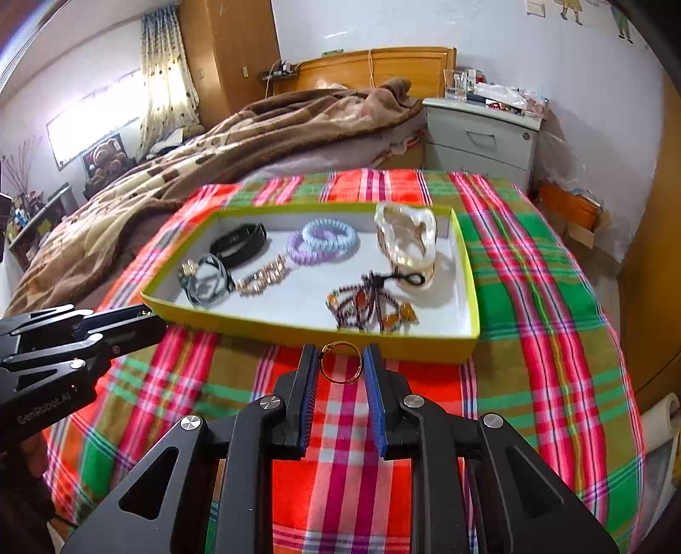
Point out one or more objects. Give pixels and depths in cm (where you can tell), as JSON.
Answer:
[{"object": "thin gold ring", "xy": [340, 362]}, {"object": "yellow-green tray", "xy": [307, 330], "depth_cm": 15.3}]

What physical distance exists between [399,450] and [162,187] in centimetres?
77.5

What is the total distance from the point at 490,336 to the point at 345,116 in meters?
1.024

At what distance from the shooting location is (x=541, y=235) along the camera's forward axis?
23.2 cm

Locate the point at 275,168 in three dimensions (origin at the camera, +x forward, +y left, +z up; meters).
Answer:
(0.552, 0.146, 0.272)

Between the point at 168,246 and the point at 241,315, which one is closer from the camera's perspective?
the point at 241,315

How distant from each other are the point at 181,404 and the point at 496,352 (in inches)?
8.97

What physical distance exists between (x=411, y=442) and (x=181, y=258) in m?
0.275

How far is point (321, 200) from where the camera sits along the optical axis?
32.4 cm

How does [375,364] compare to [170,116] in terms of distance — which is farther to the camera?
[170,116]

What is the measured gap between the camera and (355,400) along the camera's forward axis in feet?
0.492

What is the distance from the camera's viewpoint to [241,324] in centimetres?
16.8

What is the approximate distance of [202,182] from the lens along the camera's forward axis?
1.668 ft

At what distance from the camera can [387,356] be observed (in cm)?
16.0

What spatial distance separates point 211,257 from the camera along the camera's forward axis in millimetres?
238

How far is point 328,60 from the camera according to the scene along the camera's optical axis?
118.1cm

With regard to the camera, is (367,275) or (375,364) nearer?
(375,364)

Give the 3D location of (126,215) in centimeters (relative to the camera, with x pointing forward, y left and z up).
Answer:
(53.7, 59.5, 19.8)
